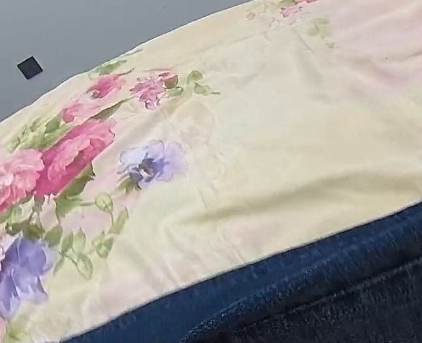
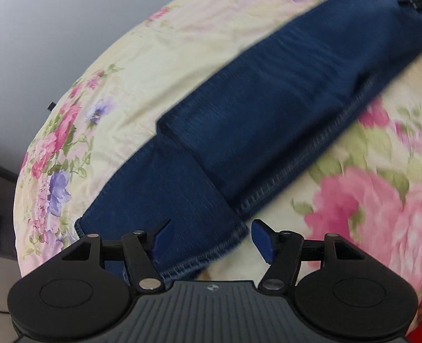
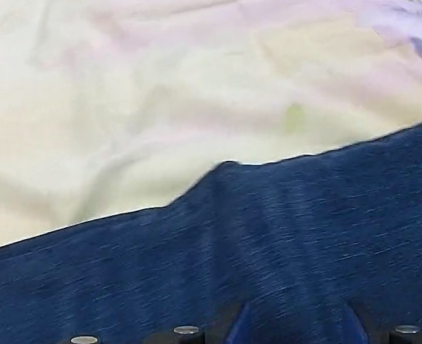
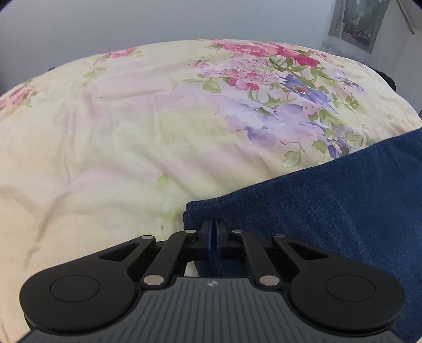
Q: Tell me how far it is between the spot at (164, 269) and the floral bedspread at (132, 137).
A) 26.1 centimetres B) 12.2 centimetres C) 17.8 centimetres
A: C) 17.8 centimetres
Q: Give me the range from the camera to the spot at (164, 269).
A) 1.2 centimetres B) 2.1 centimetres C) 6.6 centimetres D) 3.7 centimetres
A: C) 6.6 centimetres
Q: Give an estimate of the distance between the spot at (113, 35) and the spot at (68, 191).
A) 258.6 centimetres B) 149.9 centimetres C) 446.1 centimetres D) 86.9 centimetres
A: B) 149.9 centimetres
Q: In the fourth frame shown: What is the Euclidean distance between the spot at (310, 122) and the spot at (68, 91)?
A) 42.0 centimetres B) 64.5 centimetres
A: A) 42.0 centimetres
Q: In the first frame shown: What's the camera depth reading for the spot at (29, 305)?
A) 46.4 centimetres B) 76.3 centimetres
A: A) 46.4 centimetres
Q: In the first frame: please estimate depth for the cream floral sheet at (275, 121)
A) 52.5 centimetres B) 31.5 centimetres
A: A) 52.5 centimetres
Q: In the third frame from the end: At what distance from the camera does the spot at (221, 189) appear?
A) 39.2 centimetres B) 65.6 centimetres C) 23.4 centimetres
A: C) 23.4 centimetres
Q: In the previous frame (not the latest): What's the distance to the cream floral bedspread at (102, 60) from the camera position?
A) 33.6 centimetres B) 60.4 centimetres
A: A) 33.6 centimetres
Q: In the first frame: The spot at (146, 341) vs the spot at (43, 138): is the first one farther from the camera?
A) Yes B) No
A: B) No
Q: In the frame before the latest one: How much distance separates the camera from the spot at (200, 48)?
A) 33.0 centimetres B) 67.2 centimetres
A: A) 33.0 centimetres
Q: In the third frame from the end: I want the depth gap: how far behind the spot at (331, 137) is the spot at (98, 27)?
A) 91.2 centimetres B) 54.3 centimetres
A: A) 91.2 centimetres
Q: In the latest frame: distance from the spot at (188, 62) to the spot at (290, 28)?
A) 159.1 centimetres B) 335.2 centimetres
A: A) 159.1 centimetres
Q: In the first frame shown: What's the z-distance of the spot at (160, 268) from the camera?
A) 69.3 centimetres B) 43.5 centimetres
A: B) 43.5 centimetres
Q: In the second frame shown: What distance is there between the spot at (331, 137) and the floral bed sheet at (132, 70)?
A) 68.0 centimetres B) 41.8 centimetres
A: B) 41.8 centimetres
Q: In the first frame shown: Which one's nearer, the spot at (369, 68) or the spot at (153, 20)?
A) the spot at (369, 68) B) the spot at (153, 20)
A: A) the spot at (369, 68)
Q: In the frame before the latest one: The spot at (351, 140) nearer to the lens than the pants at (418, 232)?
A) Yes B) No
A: B) No
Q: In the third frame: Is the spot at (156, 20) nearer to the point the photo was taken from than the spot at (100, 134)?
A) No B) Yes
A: A) No
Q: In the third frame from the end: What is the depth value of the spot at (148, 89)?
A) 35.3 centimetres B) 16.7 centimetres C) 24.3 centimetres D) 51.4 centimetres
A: A) 35.3 centimetres
